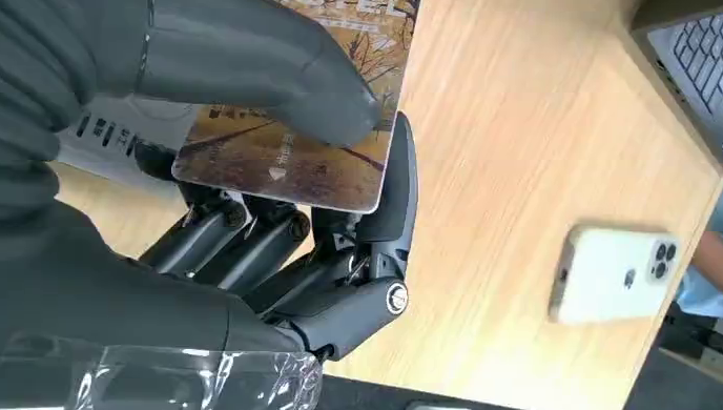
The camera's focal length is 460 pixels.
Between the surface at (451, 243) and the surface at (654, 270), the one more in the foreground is the surface at (451, 243).
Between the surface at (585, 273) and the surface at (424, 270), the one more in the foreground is the surface at (424, 270).
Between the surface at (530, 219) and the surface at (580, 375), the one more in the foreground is the surface at (530, 219).
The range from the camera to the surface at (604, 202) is 14 inches.
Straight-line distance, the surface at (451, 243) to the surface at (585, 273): 5 inches.
